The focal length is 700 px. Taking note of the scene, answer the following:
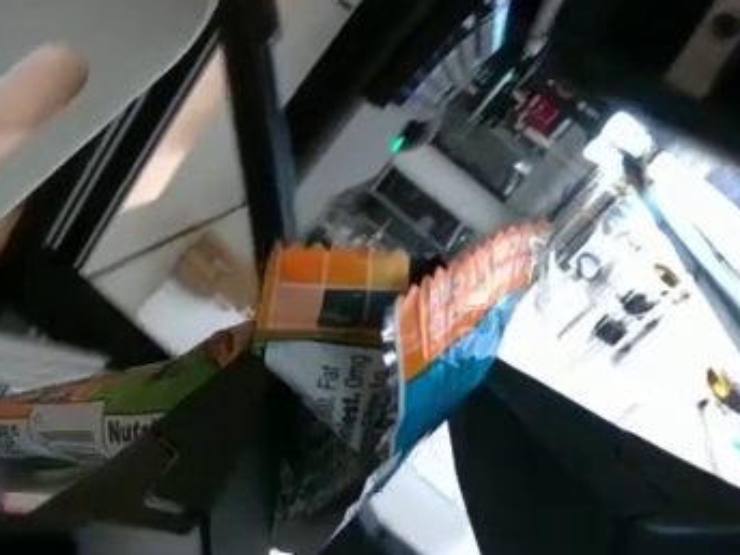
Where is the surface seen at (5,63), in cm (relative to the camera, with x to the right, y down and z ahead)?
(-10.7, -6.3, 19.2)

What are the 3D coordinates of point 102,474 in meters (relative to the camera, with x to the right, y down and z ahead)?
(-0.025, 0.018, 0.064)

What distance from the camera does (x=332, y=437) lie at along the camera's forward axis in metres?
0.091

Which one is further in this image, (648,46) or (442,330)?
(648,46)

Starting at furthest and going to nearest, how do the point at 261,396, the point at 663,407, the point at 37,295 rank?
the point at 663,407
the point at 37,295
the point at 261,396

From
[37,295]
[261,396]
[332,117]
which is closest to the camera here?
[261,396]

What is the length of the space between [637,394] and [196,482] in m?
4.432

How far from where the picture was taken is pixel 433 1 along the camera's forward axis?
59.7 centimetres

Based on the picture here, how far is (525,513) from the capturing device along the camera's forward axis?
8.0 centimetres

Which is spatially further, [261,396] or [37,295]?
[37,295]

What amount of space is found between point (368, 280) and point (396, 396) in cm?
1.6

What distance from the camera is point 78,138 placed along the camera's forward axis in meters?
0.195

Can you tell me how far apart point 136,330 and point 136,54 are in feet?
0.720

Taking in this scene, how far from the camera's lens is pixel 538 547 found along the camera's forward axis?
7.7 centimetres

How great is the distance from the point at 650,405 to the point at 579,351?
0.499 m

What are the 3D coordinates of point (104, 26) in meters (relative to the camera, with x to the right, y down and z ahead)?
(-0.080, -0.076, 0.201)

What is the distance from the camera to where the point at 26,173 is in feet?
0.616

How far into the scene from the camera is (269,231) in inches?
13.52

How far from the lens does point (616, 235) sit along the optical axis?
4.373m

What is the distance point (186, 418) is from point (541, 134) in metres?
4.968

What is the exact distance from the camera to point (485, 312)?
0.315ft

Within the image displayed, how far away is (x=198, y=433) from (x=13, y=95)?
0.275 meters
